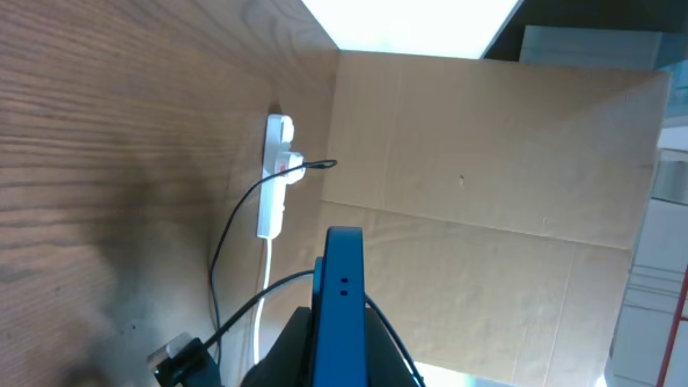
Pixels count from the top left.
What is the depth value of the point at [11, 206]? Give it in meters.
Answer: Around 0.227 meters.
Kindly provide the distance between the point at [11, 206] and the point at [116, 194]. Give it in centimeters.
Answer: About 8.6 centimeters, straight-line.
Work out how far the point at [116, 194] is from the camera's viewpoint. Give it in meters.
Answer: Depth: 0.312 meters.
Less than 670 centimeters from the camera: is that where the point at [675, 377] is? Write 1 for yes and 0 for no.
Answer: 1
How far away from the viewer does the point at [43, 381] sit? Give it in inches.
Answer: It's roughly 10.6 inches from the lens.
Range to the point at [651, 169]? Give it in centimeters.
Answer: About 84.9 centimeters from the camera.
